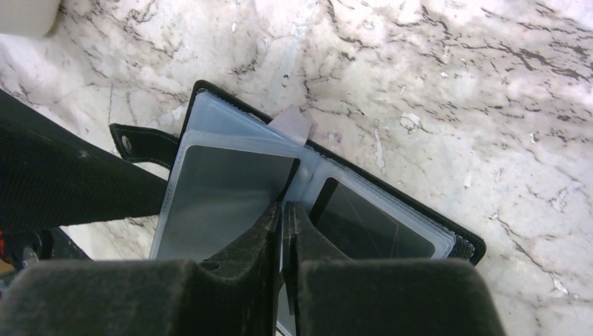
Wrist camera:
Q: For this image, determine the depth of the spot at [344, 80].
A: 5.2 inches
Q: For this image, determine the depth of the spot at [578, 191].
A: 4.1 inches
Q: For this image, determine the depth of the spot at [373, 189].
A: 5.2 inches
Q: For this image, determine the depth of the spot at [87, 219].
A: 4.8 inches
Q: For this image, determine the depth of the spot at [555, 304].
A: 4.4 inches
